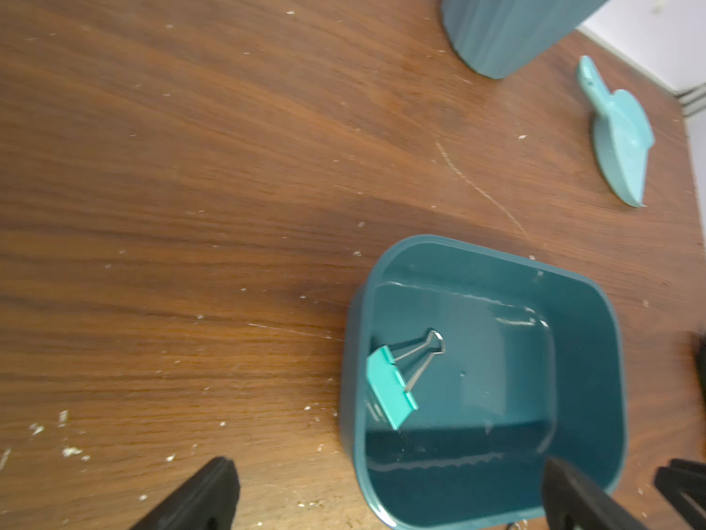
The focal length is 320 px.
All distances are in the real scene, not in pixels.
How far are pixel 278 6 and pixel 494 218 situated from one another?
0.258 metres

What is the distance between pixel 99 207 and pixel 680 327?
2.262 ft

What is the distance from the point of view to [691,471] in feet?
0.649

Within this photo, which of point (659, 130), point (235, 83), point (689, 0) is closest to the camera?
point (235, 83)

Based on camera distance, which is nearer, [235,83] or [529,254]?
[235,83]

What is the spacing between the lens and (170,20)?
0.240 meters

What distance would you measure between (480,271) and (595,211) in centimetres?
26.7

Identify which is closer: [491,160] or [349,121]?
[349,121]

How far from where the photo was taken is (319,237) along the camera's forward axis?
0.807 ft

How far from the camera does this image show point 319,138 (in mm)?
263

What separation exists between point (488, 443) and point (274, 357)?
0.194 meters

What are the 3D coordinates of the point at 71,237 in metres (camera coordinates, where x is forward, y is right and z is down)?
(0.196, -0.156, -0.014)

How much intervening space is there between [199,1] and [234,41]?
3.2 centimetres

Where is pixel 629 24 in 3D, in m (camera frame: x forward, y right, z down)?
(0.456, 0.420, -0.341)

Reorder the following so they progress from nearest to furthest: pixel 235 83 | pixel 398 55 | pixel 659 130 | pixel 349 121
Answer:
1. pixel 235 83
2. pixel 349 121
3. pixel 398 55
4. pixel 659 130

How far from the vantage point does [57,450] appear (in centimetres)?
17.5

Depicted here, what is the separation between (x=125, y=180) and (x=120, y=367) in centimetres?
10.4

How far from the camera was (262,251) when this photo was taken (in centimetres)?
23.0

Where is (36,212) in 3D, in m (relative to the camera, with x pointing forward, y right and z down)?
(0.194, -0.171, -0.027)

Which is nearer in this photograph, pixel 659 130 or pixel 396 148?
pixel 396 148

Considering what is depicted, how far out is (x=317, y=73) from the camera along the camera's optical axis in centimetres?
27.4

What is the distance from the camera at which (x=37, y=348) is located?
18.2 cm

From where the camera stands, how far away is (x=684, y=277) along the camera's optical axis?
0.455 m
